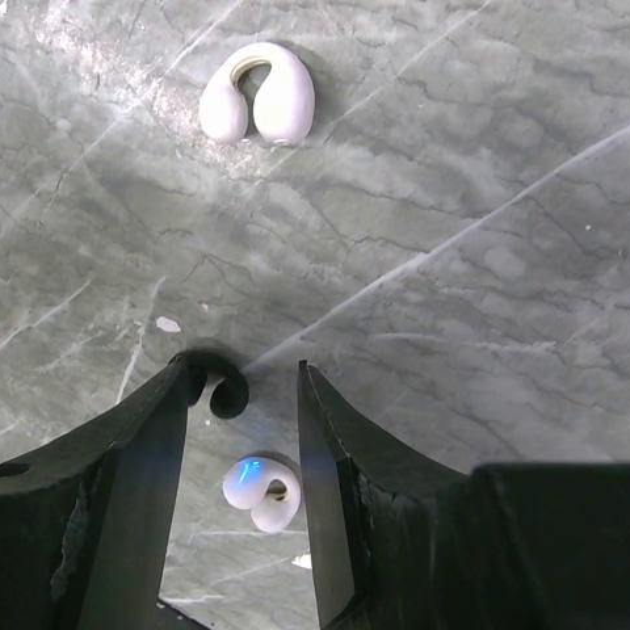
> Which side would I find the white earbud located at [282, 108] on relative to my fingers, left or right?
right
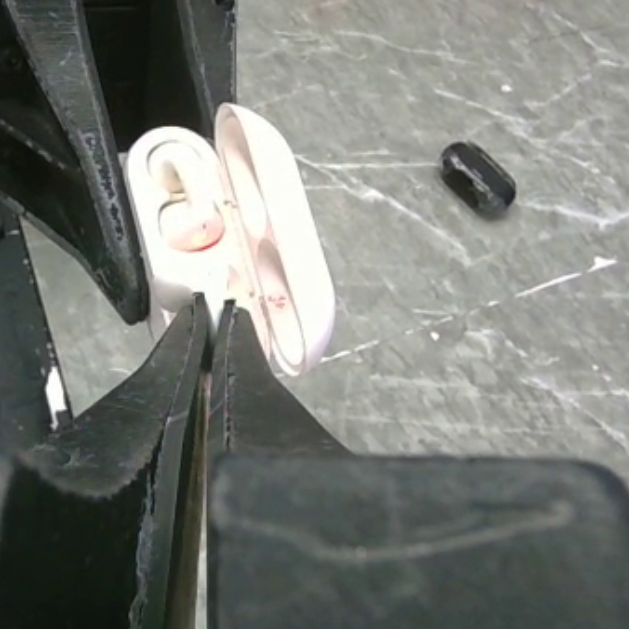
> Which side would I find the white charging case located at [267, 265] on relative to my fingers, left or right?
right
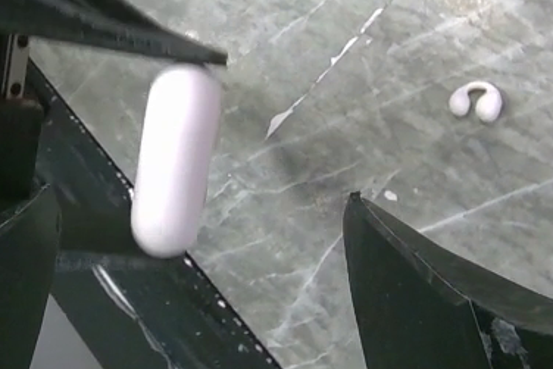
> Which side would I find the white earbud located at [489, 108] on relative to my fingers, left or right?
right
